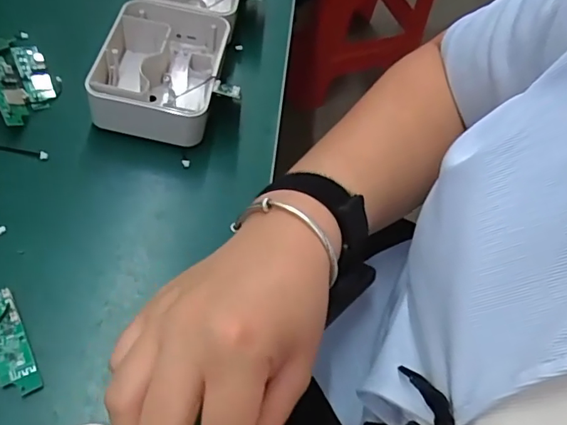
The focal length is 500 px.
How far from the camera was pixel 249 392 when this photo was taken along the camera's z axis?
21.2 centimetres

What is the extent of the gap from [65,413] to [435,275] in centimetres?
22.9

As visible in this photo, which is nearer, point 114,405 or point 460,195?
point 114,405

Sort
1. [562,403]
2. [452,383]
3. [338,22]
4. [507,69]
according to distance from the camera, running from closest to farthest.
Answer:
[562,403] → [452,383] → [507,69] → [338,22]

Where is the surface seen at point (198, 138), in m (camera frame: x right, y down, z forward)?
(-0.070, -0.060, 0.399)

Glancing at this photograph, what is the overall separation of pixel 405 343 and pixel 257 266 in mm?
101

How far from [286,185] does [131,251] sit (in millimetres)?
135

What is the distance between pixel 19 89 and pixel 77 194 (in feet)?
0.36

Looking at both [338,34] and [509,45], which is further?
[338,34]

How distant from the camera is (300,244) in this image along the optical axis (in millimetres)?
257

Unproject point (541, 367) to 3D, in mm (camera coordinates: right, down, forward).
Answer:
(95, 58, 204)

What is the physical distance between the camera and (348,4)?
1282mm

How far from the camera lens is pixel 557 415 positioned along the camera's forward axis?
0.21 meters

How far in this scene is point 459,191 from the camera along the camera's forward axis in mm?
255

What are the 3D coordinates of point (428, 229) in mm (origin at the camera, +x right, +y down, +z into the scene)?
(74, 9, 276)

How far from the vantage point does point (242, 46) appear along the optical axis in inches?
18.72

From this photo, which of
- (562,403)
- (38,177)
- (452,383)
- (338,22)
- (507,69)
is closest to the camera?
(562,403)

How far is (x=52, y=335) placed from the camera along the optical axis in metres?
0.31

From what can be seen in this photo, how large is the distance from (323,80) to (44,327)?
1.17 metres

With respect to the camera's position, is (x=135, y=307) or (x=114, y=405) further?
(x=135, y=307)

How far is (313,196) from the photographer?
288 mm

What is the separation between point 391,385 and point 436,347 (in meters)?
0.03

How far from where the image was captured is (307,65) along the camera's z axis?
131.9 centimetres
